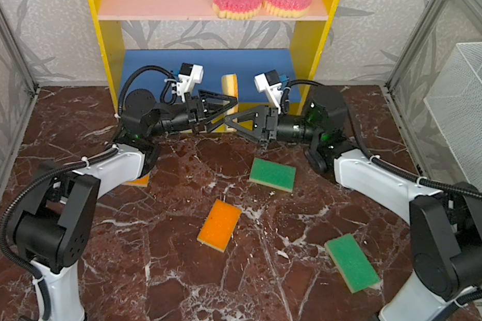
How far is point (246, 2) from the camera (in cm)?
77.0
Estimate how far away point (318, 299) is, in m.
0.827
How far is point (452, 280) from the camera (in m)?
0.465
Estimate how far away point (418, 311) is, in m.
0.565
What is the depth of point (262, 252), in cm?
89.1
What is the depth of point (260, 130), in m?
0.714
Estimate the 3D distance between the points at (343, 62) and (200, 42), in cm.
47.0
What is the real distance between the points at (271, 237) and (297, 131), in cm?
31.8
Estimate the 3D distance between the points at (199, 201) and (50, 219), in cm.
50.2
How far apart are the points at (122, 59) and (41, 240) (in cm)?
69.3
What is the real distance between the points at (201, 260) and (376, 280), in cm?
38.6
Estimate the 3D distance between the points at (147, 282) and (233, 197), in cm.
29.3
